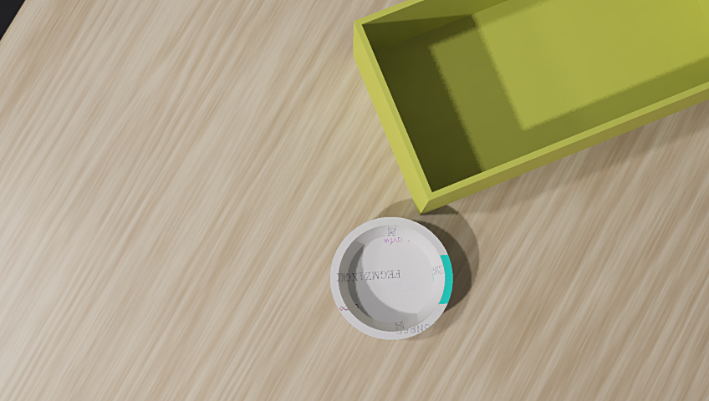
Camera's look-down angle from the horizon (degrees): 82 deg
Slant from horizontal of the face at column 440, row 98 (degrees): 0 deg
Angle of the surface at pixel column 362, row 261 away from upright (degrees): 90 deg
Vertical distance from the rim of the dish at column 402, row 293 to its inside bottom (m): 0.011 m
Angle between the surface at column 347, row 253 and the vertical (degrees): 19 deg
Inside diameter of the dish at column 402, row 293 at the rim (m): 0.043 m
